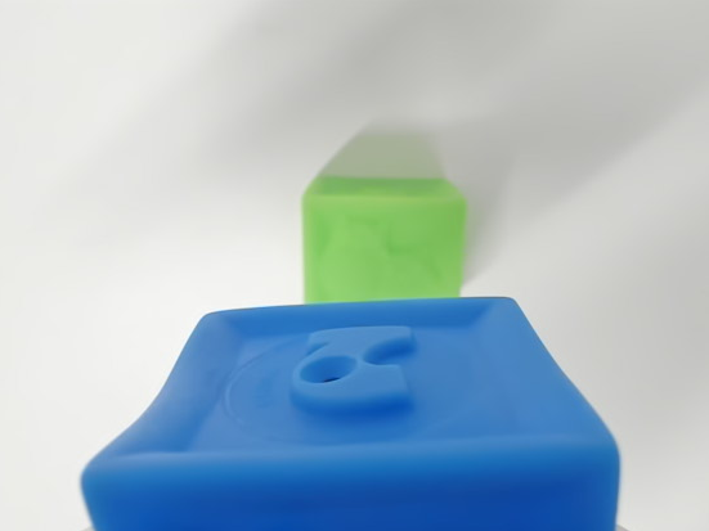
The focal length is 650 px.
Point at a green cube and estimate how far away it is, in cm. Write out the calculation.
Pixel: (381, 237)
Opposite edges: (304, 239), (463, 239)
Apparent span = 463 - 304 = 159 px
Actual span ≈ 5.3 cm
Depth = focal length * actual span / apparent span = 650 * 5.3 / 159 = 21.7 cm
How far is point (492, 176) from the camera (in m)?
0.26
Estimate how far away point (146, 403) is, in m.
0.29
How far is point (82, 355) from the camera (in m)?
0.29
